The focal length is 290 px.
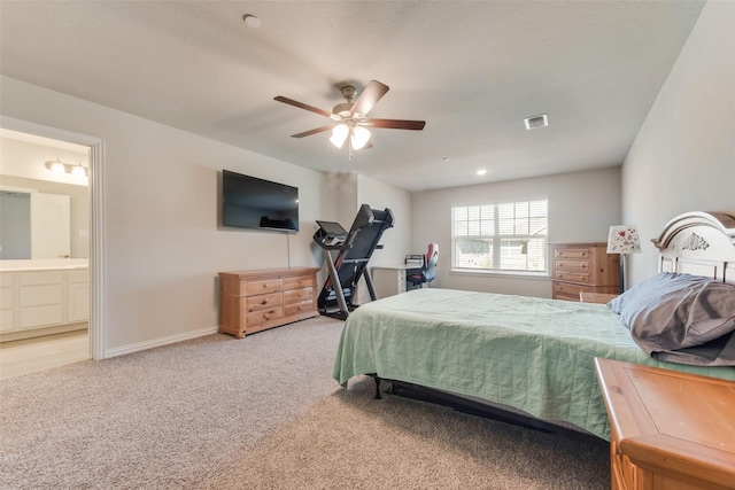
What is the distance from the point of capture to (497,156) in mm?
4059

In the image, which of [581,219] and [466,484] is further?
[581,219]

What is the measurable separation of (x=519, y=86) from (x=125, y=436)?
3537 mm

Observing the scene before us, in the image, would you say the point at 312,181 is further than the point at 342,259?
Yes

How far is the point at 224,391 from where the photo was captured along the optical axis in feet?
7.11

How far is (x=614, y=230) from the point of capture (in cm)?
284

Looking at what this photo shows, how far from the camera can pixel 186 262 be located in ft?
11.0

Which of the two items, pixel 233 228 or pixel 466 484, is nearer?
pixel 466 484

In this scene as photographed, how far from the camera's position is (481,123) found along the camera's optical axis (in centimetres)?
299

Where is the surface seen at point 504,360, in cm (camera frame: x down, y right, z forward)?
(62, 73, 155)

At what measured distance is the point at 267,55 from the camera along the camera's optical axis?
6.47 feet

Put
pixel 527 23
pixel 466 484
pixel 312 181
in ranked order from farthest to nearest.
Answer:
1. pixel 312 181
2. pixel 527 23
3. pixel 466 484

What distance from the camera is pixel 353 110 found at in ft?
7.02

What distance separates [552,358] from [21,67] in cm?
398

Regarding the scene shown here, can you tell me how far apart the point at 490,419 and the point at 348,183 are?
4.07 metres

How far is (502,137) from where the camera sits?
335 cm

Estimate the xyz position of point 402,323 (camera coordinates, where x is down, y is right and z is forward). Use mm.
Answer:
(507, 227, 1899)

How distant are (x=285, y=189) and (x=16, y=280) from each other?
319cm

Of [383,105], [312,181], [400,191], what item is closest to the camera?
[383,105]

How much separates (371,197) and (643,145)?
11.8 feet

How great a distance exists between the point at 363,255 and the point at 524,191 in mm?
3252

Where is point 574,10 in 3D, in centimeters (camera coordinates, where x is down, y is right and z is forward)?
(-125, 111, 156)

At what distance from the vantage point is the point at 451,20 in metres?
1.64
